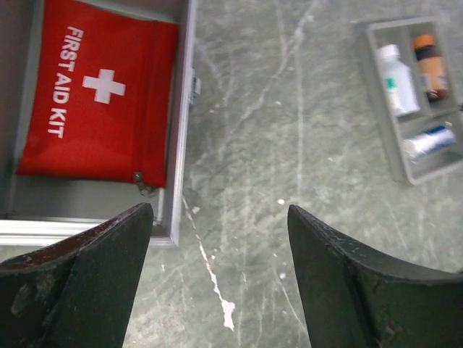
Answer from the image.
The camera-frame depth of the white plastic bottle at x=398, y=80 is 38.9 cm.
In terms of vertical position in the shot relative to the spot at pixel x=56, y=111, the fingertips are further down.
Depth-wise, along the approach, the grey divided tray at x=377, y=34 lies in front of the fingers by 33.6 cm.
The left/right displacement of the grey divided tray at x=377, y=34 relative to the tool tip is 20.5 cm right.
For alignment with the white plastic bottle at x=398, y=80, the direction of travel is right.
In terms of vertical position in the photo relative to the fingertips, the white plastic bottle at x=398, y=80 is further up.
